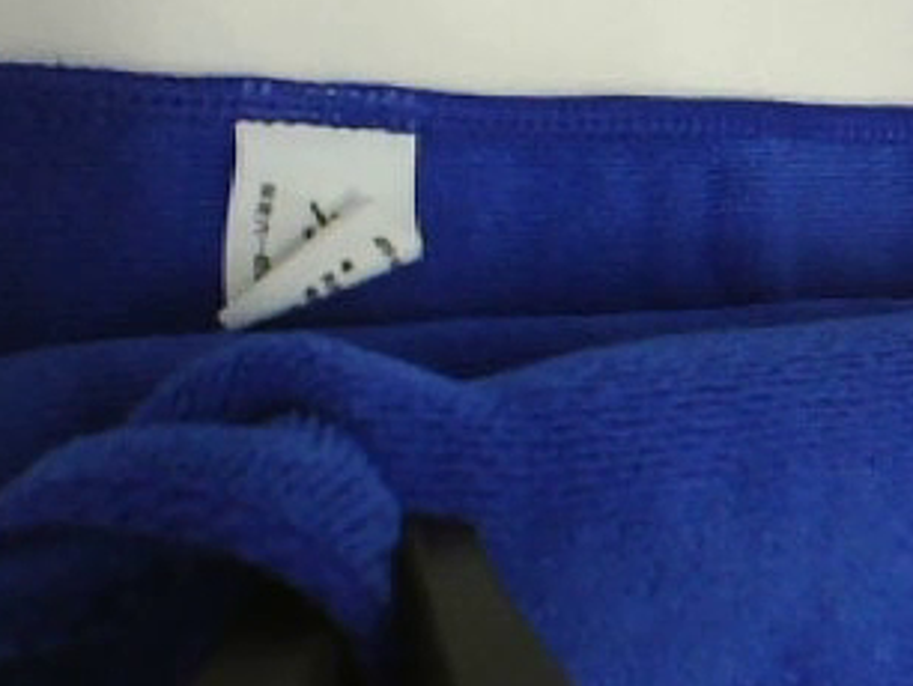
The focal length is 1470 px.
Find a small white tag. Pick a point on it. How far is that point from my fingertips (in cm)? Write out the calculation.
Where the fingertips would meet: pixel (360, 632), depth ≈ 12.1 cm
Small white tag: pixel (314, 222), depth ≈ 18.7 cm
Ahead = object depth − fingertip depth = 18.7 − 12.1 = 6.6 cm
Right of the fingertips ≈ -0.6 cm
Down from the fingertips ≈ -3.5 cm
Distance = √(ahead² + right² + down²) = √(6.6² + (-0.6)² + (-3.5)²) = 7.5 cm
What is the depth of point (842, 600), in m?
0.182
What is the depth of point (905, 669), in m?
0.190
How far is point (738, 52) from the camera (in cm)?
21.8
